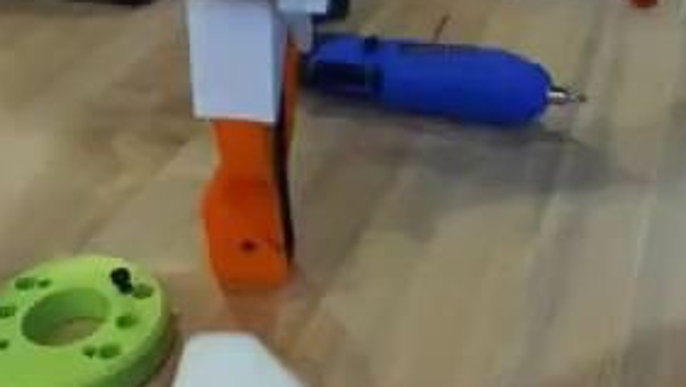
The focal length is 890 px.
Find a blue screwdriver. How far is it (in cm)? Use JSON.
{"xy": [468, 83], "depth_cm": 53.7}
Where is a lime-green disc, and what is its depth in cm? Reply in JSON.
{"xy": [69, 337], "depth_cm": 40.9}
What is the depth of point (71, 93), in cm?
60.3
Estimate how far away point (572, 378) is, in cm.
38.8
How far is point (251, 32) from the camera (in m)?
0.331
